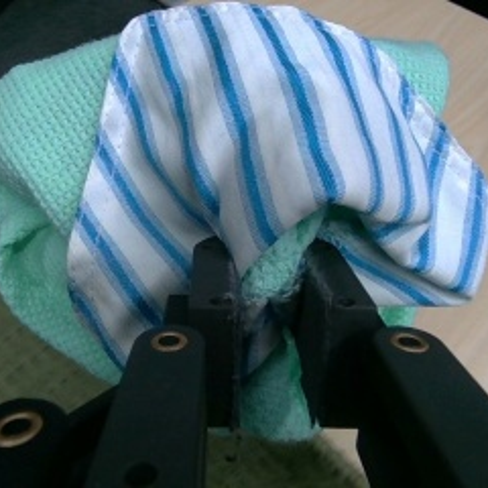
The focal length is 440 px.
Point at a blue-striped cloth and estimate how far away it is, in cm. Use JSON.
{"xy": [269, 131], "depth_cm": 8.7}
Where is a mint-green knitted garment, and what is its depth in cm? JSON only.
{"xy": [25, 127], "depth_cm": 11.1}
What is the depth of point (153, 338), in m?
0.073
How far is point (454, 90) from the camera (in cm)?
46.2
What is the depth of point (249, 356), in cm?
9.7
